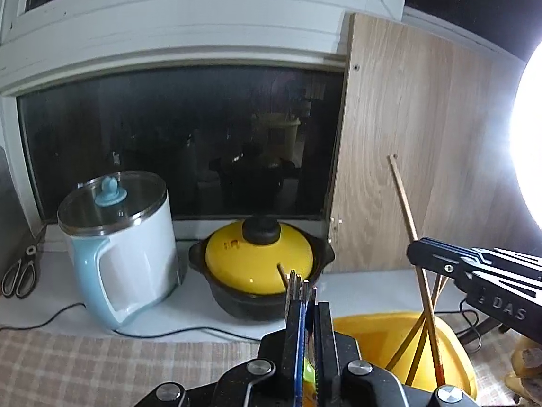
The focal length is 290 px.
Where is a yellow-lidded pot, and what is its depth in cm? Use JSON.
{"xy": [244, 254], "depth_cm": 35.1}
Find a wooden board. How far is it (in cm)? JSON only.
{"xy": [423, 100], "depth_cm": 38.0}
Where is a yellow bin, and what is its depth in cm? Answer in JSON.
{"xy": [378, 333], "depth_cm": 24.4}
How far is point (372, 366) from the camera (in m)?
0.08
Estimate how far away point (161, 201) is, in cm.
34.0
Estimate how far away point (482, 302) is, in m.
0.12
